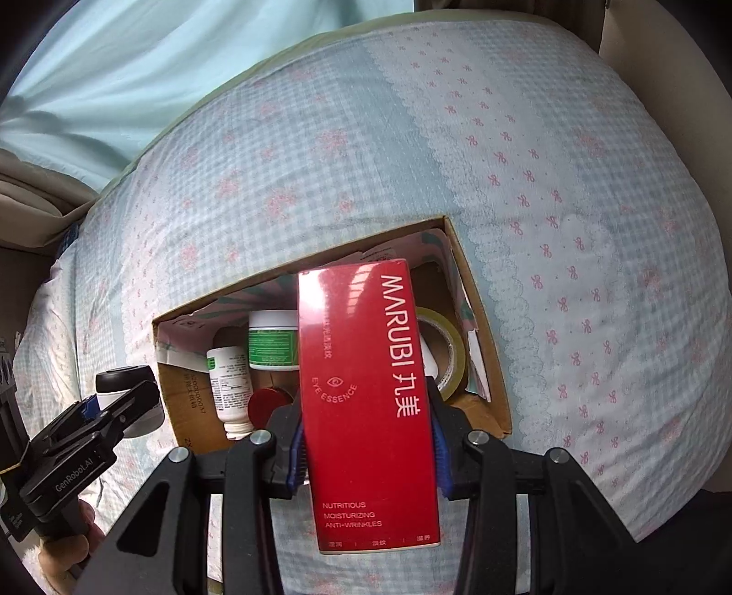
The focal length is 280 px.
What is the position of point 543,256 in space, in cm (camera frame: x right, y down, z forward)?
(18.9, -6.1, 25.2)

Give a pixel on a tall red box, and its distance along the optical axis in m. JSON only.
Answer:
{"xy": [366, 403], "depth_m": 0.079}

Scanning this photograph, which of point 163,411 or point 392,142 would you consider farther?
point 392,142

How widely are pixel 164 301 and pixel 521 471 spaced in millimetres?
481

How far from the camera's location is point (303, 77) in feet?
1.114

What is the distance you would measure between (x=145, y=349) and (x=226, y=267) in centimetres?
23.4

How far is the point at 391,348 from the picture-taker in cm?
8.3

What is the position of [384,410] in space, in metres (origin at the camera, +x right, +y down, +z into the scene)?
(0.005, 0.028, 0.078)

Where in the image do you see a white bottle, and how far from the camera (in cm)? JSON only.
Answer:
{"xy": [229, 385], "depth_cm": 27.2}

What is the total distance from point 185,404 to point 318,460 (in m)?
0.267

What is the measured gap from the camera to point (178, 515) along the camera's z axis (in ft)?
0.132

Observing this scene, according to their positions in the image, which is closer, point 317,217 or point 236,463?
point 236,463

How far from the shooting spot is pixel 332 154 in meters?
0.313

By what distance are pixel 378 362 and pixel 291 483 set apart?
1.70 inches

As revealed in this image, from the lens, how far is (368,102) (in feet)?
1.014

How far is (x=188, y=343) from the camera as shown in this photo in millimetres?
283

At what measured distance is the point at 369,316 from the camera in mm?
87

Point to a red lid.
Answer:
(268,405)

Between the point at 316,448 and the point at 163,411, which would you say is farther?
the point at 163,411

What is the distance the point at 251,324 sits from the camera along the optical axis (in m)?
0.255
